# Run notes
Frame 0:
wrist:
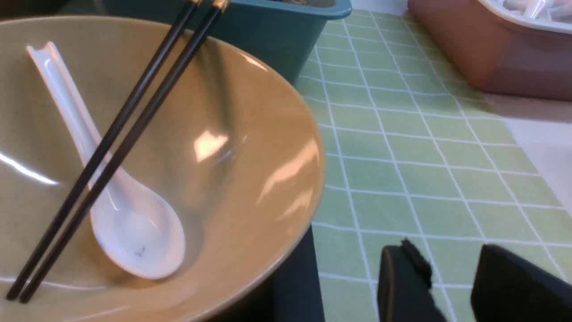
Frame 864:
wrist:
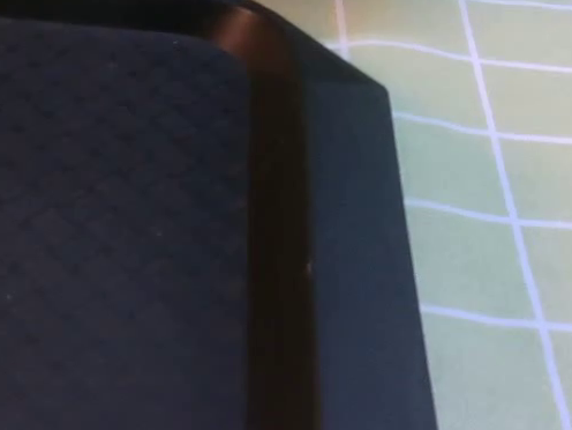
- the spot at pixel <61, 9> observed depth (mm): 353
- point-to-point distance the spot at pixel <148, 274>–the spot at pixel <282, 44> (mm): 100
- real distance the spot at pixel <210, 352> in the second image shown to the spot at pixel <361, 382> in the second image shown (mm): 45
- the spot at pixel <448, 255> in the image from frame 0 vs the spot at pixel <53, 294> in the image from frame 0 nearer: spot at pixel <53, 294> in the image from frame 0
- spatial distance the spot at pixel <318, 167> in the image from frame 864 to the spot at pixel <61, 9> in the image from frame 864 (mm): 121
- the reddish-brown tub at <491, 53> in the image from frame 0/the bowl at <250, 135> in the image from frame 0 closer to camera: bowl
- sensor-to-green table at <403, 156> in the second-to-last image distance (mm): 367
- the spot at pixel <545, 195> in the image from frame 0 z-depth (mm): 362
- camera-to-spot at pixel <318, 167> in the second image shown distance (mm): 286
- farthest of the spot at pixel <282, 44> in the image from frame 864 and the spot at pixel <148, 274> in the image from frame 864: spot at pixel <282, 44> in the image from frame 864
